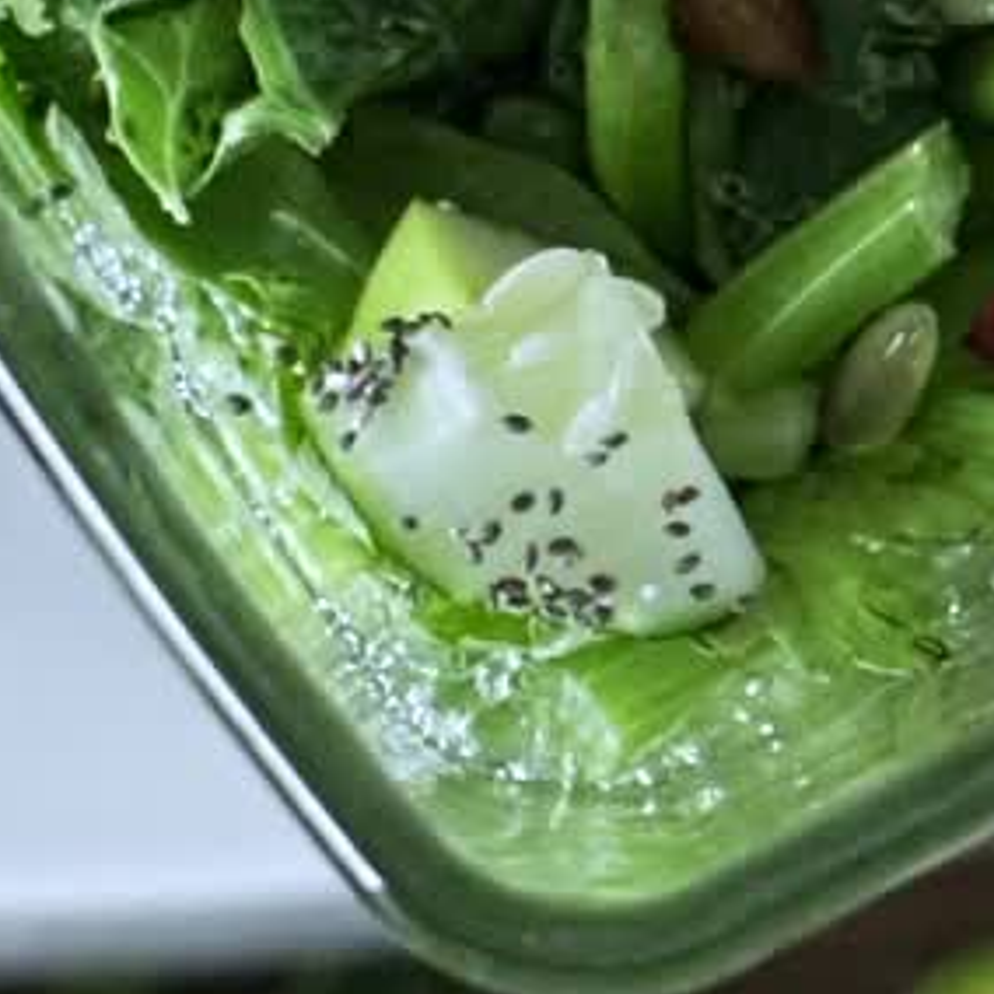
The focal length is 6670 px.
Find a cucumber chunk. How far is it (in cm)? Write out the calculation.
Position in the image: (540, 460)
Edge pixels: (355, 344), (747, 600)
Apparent size = sqrt((747 - 355)^2 + (600 - 344)^2) = 468 px
Actual size: about 3.0 cm
Depth = focal length * actual size / apparent size = 6670 * 3.0 / 468 = 42.8 cm
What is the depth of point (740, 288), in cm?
43.1
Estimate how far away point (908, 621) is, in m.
0.450
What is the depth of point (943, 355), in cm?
43.8
